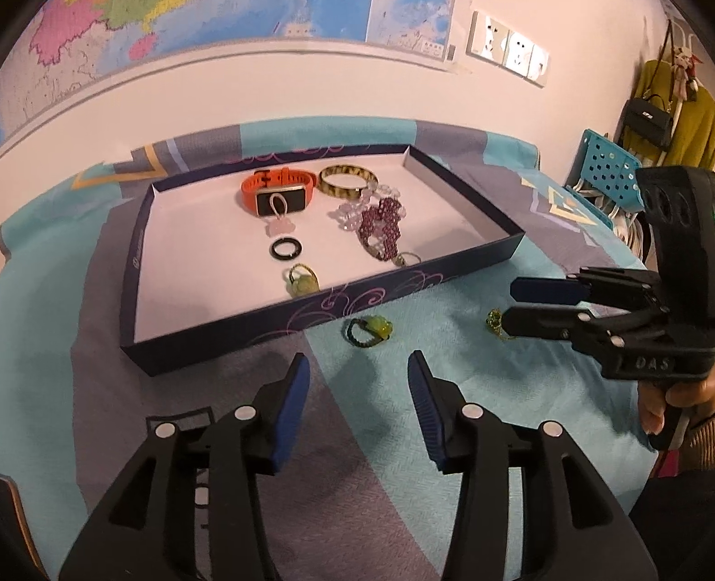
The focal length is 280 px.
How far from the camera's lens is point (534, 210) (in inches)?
12.21

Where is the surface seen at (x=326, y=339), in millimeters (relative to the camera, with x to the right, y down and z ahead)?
(-18, 28, 157)

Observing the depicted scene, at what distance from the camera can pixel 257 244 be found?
0.646 feet

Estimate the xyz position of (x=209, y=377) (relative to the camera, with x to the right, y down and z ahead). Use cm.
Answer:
(-7.9, 4.7, 13.0)

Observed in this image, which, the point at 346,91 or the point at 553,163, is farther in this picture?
the point at 553,163

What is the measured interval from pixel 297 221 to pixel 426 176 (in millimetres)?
169

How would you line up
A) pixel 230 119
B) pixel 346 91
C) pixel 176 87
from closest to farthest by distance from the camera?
pixel 176 87
pixel 230 119
pixel 346 91

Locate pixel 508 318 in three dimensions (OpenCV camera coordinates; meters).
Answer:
(0.086, 0.016, 0.142)

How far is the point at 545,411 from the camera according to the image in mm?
136

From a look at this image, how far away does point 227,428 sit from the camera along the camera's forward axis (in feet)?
0.222

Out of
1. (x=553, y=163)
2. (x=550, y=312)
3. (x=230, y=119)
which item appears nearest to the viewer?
(x=550, y=312)

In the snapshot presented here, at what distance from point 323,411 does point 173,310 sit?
111 mm

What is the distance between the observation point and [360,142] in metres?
0.346

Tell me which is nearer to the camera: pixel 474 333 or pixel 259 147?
pixel 474 333

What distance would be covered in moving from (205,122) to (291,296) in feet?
0.874

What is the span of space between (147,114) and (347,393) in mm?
363

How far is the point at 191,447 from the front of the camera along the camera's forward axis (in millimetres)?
62

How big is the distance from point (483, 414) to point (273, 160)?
0.895ft

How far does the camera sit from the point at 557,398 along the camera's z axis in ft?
0.466

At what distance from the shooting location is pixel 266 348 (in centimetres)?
14.7

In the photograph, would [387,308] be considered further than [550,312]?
Yes

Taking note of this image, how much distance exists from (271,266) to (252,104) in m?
0.237

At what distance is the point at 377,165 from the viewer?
0.307 metres
